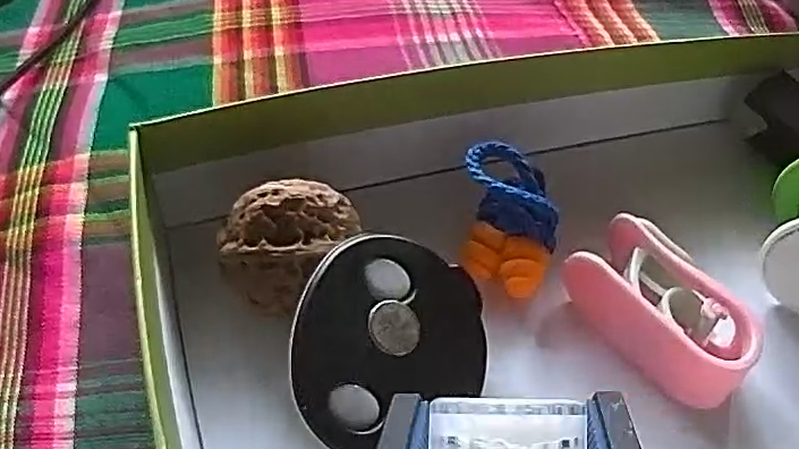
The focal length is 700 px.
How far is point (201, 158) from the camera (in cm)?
15.0
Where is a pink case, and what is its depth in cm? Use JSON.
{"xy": [664, 312], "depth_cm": 15.1}
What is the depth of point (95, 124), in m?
0.181
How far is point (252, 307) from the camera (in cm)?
15.1
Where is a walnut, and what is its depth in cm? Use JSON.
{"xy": [278, 238], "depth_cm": 13.8}
